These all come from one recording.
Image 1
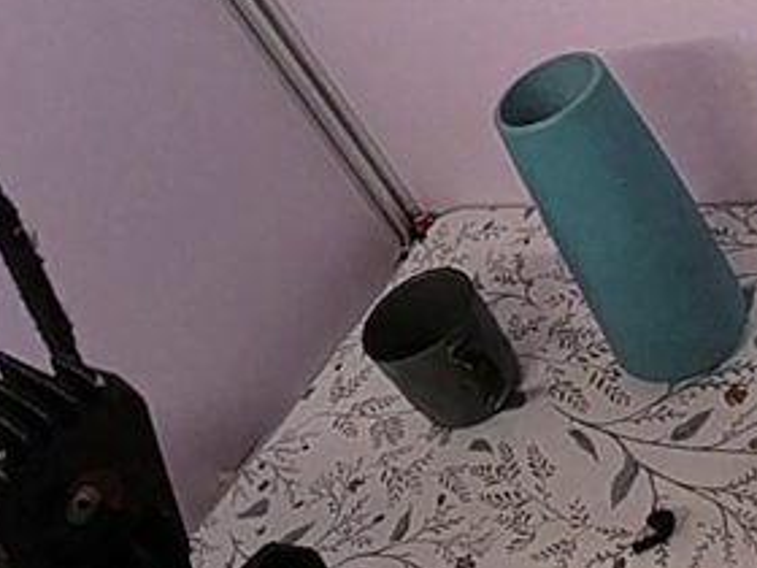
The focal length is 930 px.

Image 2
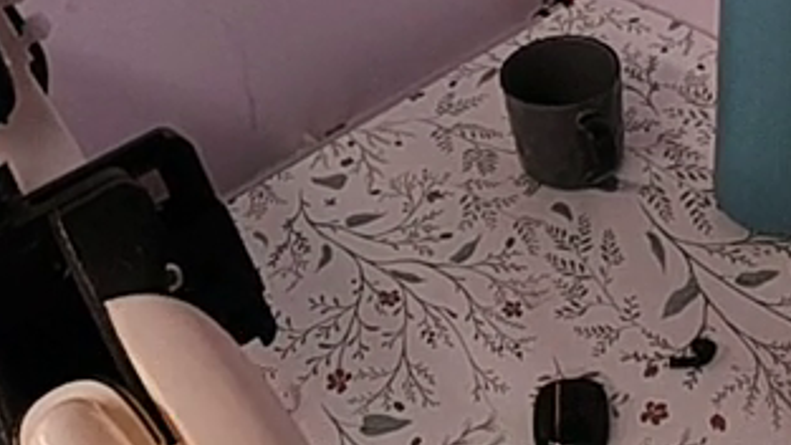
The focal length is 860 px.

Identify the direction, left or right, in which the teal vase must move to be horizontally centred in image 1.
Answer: left
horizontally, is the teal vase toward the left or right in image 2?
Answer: right
